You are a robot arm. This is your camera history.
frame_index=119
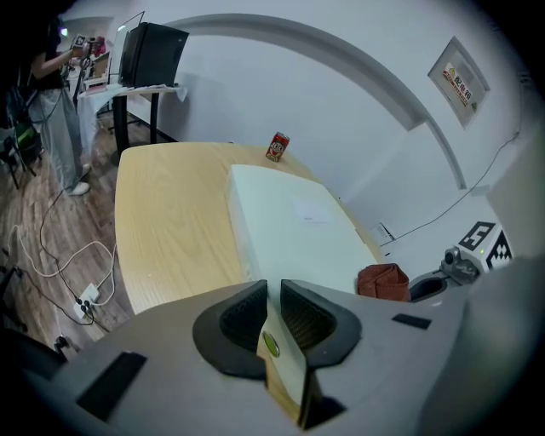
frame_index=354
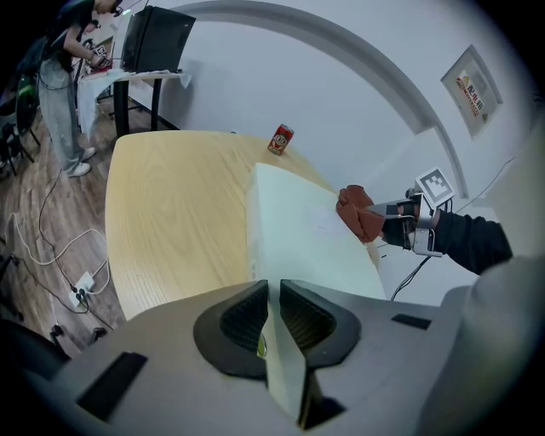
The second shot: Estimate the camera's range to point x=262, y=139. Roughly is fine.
419mm, roughly.
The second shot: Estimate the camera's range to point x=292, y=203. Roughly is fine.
188mm, roughly.
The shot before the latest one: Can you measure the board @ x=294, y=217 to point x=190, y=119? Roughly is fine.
roughly 1660mm
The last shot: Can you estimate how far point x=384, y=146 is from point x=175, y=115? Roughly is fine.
Straight line: 2125mm.
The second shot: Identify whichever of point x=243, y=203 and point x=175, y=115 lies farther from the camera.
Looks like point x=175, y=115.
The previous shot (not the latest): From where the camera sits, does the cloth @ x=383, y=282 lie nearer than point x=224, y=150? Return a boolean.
True
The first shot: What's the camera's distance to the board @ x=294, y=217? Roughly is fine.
171mm, roughly.
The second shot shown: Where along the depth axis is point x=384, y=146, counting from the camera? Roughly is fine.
Depth: 685mm.
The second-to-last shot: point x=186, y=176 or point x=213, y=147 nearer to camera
Point x=186, y=176 is closer.
